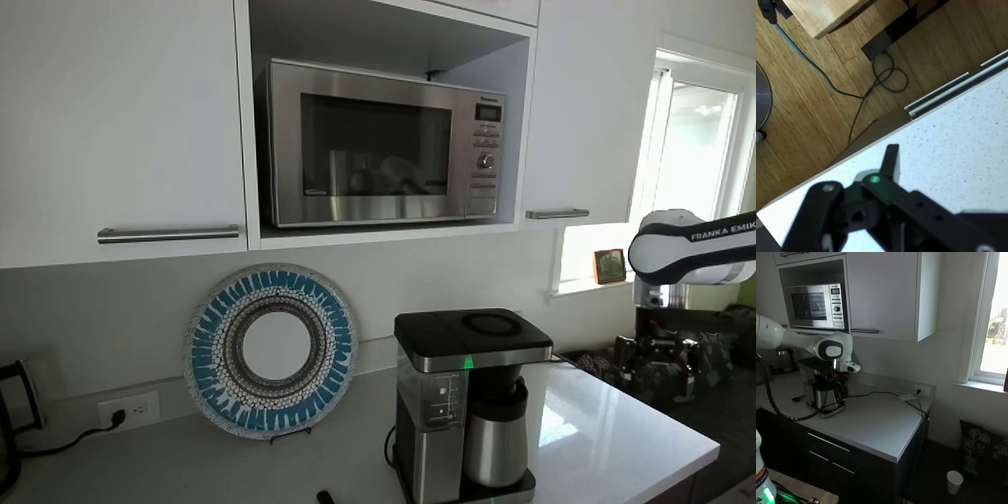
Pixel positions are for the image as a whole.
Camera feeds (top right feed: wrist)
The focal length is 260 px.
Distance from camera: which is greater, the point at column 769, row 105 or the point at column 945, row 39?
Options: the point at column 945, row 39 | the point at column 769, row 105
the point at column 769, row 105
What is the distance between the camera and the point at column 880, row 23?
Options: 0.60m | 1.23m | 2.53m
1.23m
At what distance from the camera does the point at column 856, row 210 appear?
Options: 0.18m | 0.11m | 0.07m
0.11m
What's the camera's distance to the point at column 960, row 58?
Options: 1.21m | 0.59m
1.21m
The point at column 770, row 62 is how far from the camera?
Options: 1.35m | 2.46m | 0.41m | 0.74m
1.35m
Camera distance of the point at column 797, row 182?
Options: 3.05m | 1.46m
1.46m
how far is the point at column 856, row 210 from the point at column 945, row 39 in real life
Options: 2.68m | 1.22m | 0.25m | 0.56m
1.22m
